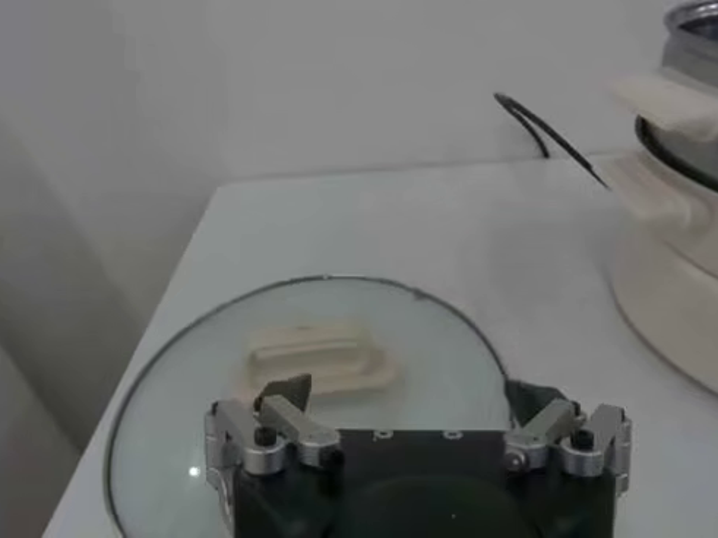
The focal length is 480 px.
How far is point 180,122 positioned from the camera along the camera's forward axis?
622mm

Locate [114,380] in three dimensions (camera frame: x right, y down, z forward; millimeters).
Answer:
(-429, 197, 866)

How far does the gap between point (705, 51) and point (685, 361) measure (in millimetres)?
211

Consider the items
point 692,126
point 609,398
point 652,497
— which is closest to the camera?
point 692,126

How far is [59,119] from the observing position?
2.010 ft

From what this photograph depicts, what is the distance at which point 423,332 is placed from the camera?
40.4 cm

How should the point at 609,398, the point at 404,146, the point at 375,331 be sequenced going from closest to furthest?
the point at 609,398 → the point at 375,331 → the point at 404,146

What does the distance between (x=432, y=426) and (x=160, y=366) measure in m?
0.219

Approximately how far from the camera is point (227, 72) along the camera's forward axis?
592mm

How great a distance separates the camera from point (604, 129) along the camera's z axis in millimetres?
640

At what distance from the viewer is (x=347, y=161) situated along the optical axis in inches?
26.09

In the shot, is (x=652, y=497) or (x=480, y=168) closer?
(x=652, y=497)

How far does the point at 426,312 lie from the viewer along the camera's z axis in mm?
425

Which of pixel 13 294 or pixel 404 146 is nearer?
pixel 404 146

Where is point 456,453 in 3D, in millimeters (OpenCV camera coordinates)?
(31, 59, 150)

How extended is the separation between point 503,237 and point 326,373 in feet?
0.942

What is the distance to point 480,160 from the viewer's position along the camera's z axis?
0.667 meters

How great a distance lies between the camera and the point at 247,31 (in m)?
0.567

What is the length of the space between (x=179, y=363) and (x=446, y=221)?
32.4cm

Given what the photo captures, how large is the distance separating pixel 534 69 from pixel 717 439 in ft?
1.534

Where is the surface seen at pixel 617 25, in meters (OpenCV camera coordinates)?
(0.314, -0.295, 0.564)

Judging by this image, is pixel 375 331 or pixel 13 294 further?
pixel 13 294

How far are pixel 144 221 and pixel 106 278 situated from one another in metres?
0.124
